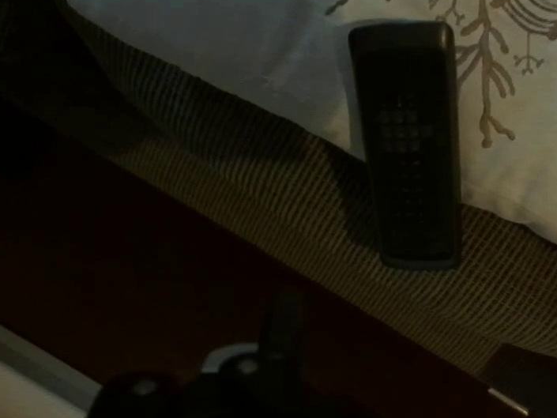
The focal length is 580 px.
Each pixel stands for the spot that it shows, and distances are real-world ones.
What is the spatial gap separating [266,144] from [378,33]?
0.132 metres

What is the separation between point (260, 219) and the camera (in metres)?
0.516

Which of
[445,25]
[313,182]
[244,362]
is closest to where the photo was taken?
[244,362]

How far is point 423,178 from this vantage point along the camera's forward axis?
323mm

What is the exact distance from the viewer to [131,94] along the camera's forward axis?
43.0 cm

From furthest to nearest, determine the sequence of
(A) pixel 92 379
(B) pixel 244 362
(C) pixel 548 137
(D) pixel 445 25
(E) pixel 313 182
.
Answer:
(A) pixel 92 379, (E) pixel 313 182, (C) pixel 548 137, (D) pixel 445 25, (B) pixel 244 362

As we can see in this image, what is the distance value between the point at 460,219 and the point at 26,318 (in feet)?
1.430

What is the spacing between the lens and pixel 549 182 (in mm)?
318

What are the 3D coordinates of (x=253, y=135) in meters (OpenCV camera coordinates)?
(-0.016, -0.050, 0.402)

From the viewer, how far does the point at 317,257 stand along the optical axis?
0.476 meters

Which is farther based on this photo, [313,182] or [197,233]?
[197,233]

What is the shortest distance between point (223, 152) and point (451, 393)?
1.251ft

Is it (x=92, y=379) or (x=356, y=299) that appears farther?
(x=92, y=379)

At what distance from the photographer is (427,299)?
0.428m

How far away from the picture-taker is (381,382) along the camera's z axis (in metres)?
0.631

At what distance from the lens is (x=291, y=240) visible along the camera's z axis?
49.0cm

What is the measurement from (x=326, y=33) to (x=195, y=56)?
2.79 inches

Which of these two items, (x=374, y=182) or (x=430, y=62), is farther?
(x=374, y=182)

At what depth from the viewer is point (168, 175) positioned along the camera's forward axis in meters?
0.527

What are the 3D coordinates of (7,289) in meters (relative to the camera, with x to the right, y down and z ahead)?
(-0.257, 0.079, 0.591)

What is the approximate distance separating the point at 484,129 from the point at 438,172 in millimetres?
35

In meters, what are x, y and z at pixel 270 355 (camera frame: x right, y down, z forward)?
(-0.002, 0.031, 0.121)
